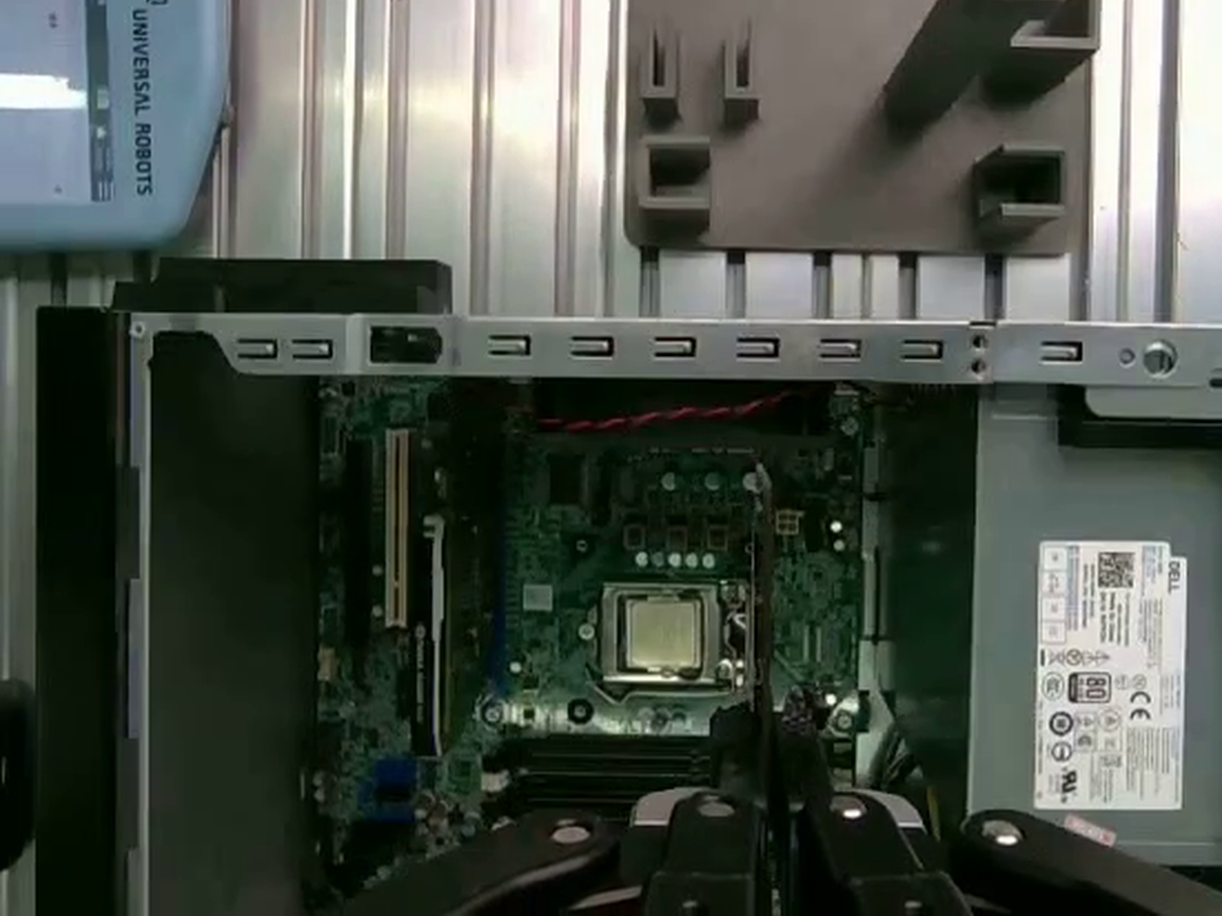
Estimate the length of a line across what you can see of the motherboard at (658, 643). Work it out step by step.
Physical size ≈ 24.1 cm
Edge pixels: (321, 636), (859, 648)
Apparent size = sqrt((859 - 321)^2 + (648 - 636)^2) = 538 px
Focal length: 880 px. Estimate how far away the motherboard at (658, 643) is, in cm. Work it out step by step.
Depth = focal length * physical size / apparent size = 880 * 24.1 / 538 = 39.4 cm
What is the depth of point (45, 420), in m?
0.235
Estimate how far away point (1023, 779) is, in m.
0.251
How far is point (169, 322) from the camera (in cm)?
24.0
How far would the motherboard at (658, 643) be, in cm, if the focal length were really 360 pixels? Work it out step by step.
Depth = focal length * physical size / apparent size = 360 * 24.1 / 538 = 16.1 cm
